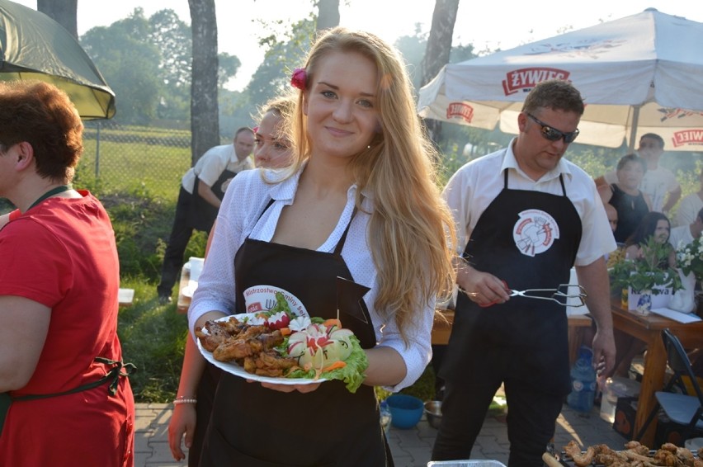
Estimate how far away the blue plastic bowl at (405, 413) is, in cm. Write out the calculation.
Endpoints: (386, 404), (423, 404)
True size ≈ 27.7 cm
Size in the image = 423 − 386 = 37 px
Focal length ≈ 630 px
Distance = focal length × true size / size in the image = 630 × 27.7 / 37 = 471.6 cm
